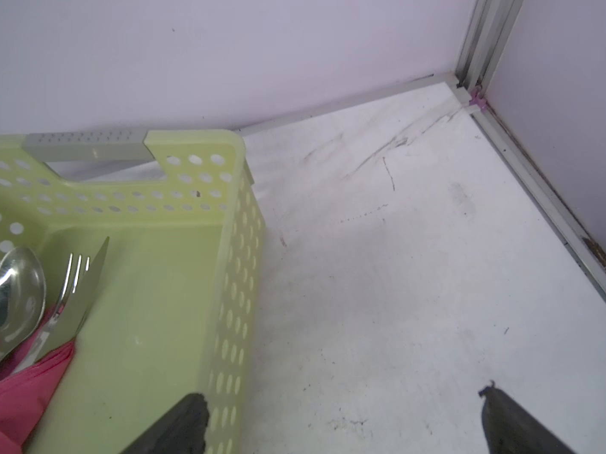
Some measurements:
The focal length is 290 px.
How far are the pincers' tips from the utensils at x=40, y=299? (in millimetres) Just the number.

247

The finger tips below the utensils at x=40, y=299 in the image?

yes

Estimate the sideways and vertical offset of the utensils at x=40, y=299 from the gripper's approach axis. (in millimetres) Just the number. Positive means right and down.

[-217, 43]

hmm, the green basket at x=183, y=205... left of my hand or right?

left

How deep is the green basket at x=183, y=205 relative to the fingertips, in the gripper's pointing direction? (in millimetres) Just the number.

152

